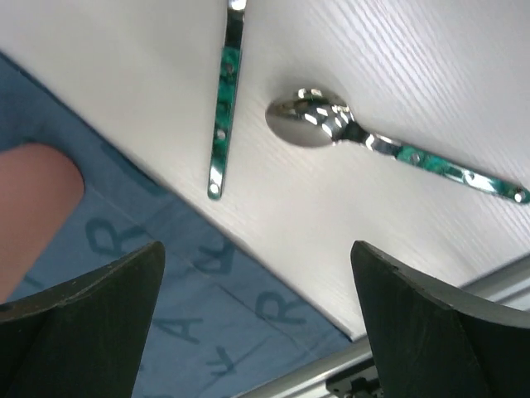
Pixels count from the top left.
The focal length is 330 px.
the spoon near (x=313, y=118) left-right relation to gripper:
Right.
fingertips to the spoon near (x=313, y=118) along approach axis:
91 millimetres.
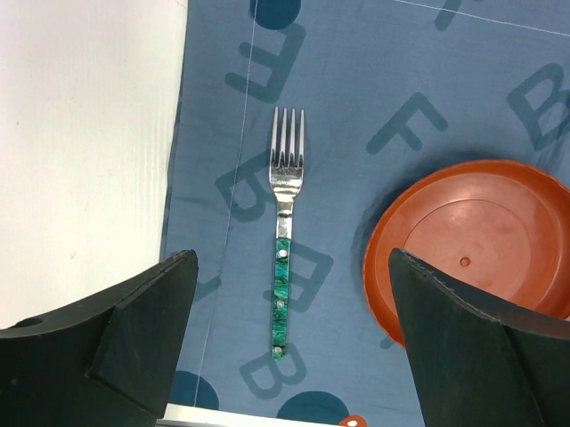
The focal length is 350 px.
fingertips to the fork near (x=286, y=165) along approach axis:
116 millimetres.
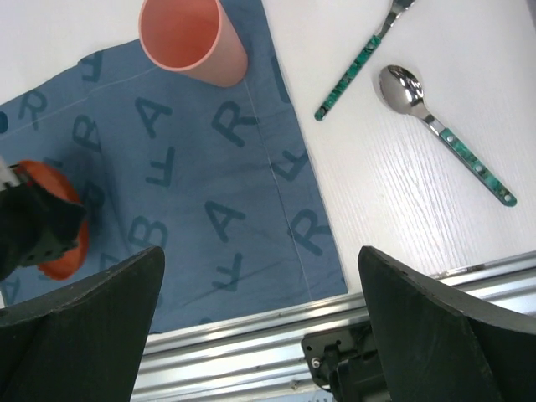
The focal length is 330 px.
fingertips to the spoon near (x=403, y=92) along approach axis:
249 millimetres.
